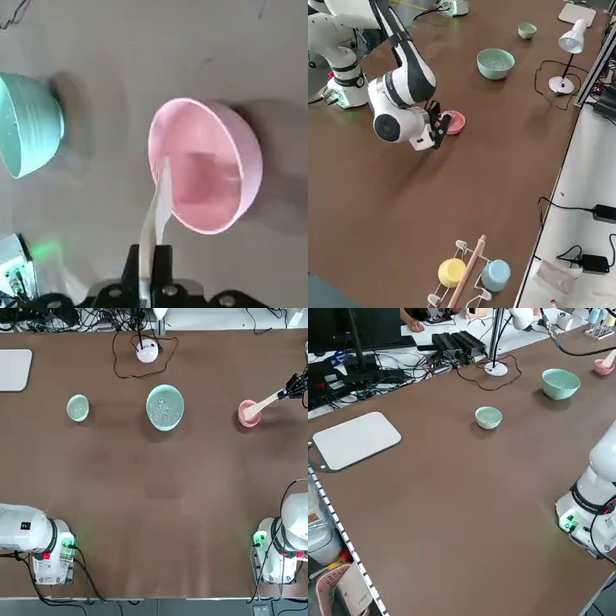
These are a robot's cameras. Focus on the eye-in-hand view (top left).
**distance from camera to the spoon at (162, 199)? No need to be exact.**
18 cm.

**Which one is closer up, the spot at (264, 41) or the pink bowl at (205, 164)?**
The spot at (264, 41).

**The spot at (95, 269) to the spoon at (162, 199), how far? No need to be exact.**
58 cm.

